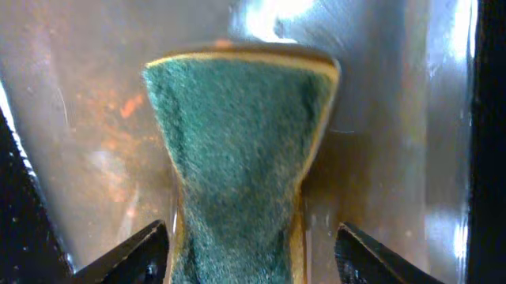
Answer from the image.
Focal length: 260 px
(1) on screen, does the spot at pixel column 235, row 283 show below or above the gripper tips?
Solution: In the camera image, the spot at pixel column 235, row 283 is below the gripper tips.
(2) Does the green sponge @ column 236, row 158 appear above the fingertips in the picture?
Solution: Yes.
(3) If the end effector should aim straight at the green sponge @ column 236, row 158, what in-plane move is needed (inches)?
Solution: The offset is 0.2 inches to the left and 1.1 inches up.
